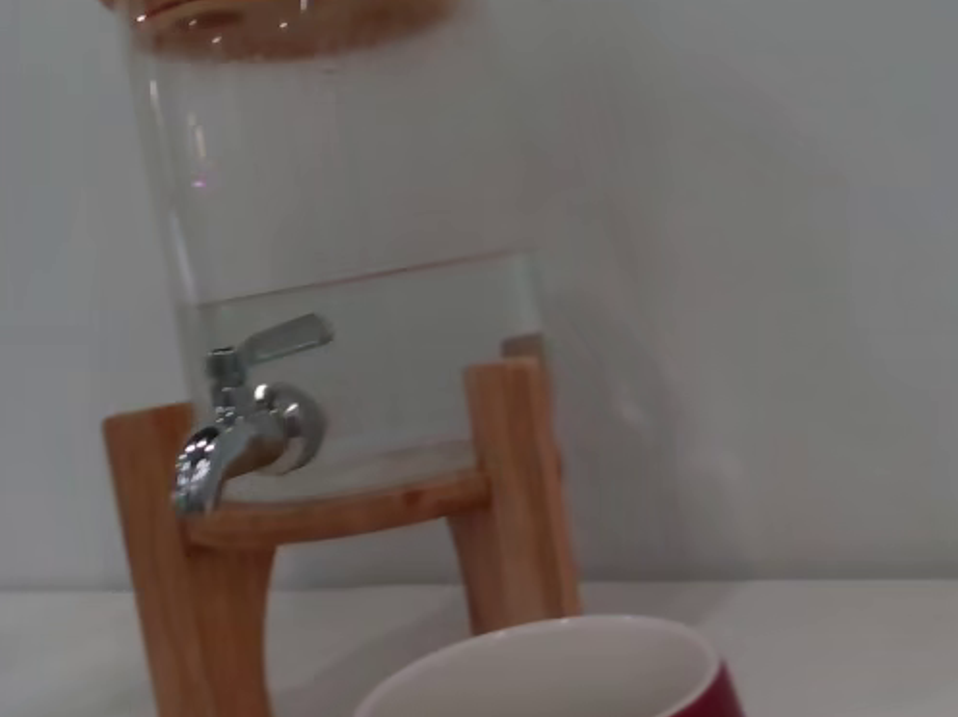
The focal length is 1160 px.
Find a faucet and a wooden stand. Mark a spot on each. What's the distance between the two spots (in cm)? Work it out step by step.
Faucet: pixel (266, 428), depth ≈ 41.1 cm
Wooden stand: pixel (199, 569), depth ≈ 46.5 cm
Gap in the image plane ≈ 7.4 cm
Depth gap = 46.5 − 41.1 = 5.4 cm
Distance = √(gap in the image plane² + depth gap²) = √(7.4² + 5.4²) = 9.2 cm
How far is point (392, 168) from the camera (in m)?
0.44
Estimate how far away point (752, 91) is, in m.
0.55
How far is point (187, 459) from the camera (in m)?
0.39
